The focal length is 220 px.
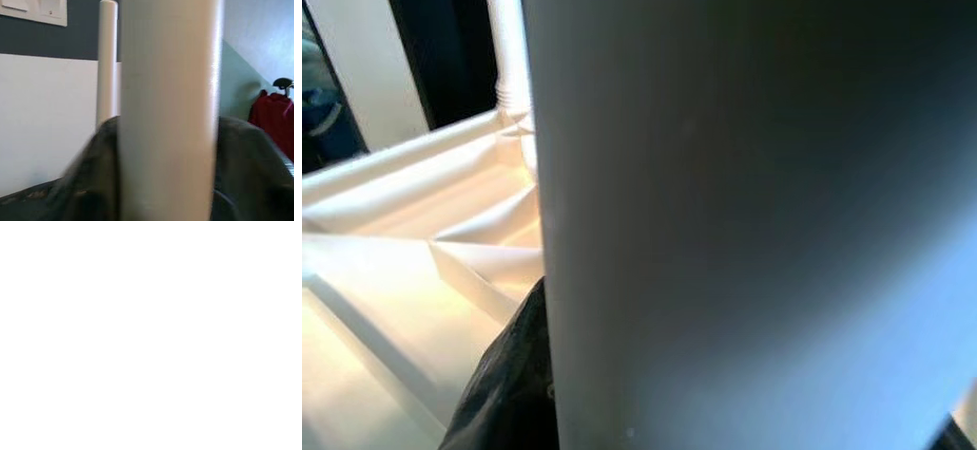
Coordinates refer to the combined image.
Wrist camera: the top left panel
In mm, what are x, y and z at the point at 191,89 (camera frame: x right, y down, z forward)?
(14, -6, 67)

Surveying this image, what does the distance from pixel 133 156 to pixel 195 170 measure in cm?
2.1

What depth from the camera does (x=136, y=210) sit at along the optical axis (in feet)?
0.233

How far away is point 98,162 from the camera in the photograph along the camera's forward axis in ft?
0.211

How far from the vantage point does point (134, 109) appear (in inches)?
2.77

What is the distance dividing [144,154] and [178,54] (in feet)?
0.106

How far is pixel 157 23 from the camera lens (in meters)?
0.066

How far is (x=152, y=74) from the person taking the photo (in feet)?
0.221

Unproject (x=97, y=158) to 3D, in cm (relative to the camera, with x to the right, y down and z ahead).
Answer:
(-1.5, 1.4, 6.5)

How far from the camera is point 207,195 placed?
7.2 centimetres

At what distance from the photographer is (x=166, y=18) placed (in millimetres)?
66

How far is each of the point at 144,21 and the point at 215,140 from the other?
0.045 m

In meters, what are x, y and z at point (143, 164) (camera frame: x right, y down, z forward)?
(-0.001, 0.017, 0.069)

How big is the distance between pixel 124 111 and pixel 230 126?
37mm

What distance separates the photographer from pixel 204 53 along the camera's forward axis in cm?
6.8

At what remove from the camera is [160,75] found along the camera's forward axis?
0.067 metres
